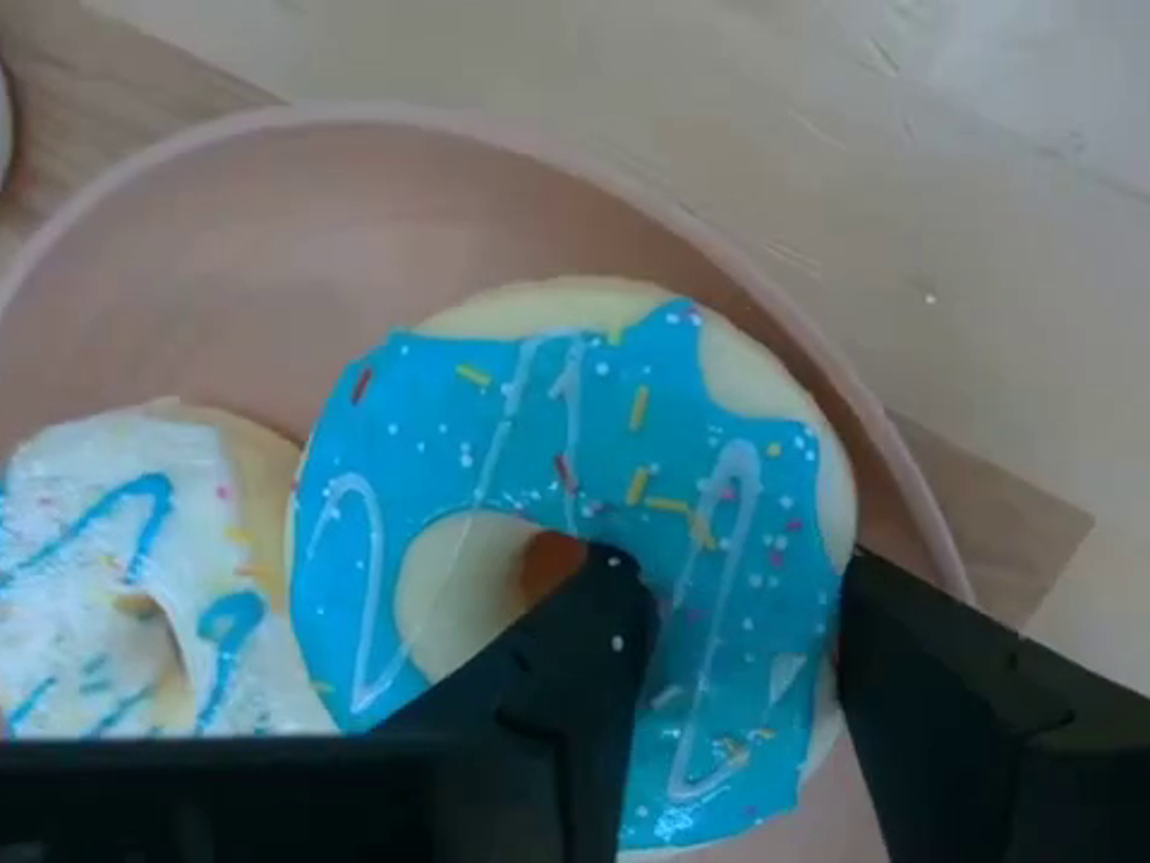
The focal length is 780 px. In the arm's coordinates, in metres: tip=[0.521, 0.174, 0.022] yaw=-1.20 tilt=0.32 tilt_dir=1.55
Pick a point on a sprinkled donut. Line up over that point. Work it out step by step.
Sprinkled donut: pixel (576, 411)
Spot straight below the gripper: (726, 570)
Error right in the picture ≈ -0.016 m
Error up in the picture ≈ 0.025 m
Picture right, in the arm's axes = (cos(yaw), sin(yaw)) = (cos(-1.20), sin(-1.20)) = (0.362, -0.932)
Picture up, in the arm's axes = (-sin(yaw), cos(yaw)) = (0.932, 0.362)
Move = error right · picture right + error up · picture up = -0.016 · (0.362, -0.932) + 0.025 · (0.932, 0.362) = (0.018, 0.024) m
New position = tip + move = (0.521, 0.174) + (0.018, 0.024) = (0.539, 0.198) m
Length of the move = √(0.018² + 0.024²) = 0.030 m
Lined up before moving (within 0.02 m)? 0.030 ≥ 0.02, so no
